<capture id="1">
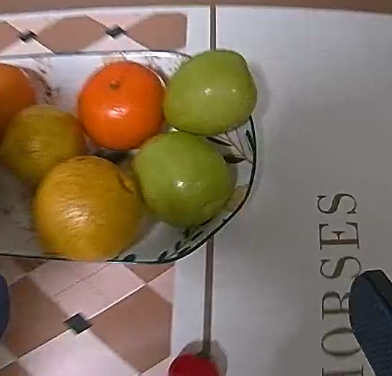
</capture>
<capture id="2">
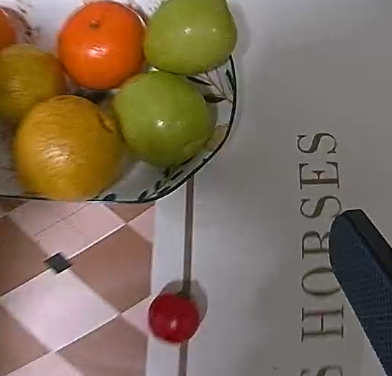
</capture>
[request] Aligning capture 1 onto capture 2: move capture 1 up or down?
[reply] up
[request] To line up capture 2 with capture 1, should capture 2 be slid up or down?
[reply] down
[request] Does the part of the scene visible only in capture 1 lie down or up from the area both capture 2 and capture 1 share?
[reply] up
